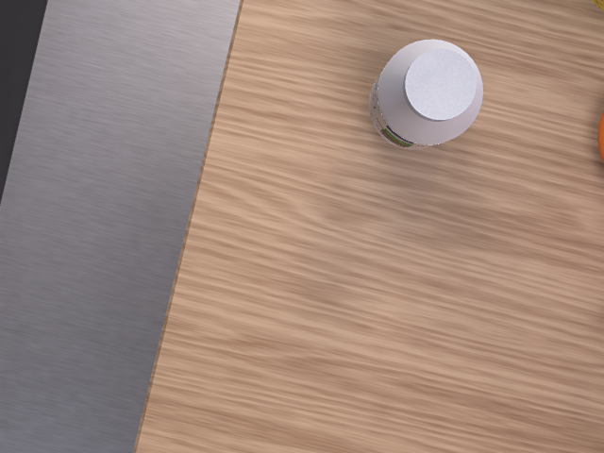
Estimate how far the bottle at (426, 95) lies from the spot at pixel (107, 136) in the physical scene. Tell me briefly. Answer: Close to 0.765 meters.
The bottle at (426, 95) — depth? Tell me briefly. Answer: About 0.488 meters from the camera.
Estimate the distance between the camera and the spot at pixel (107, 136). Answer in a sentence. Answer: It's about 1.208 meters away.
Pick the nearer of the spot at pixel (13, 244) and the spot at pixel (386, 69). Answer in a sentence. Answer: The closer one is the spot at pixel (386, 69).
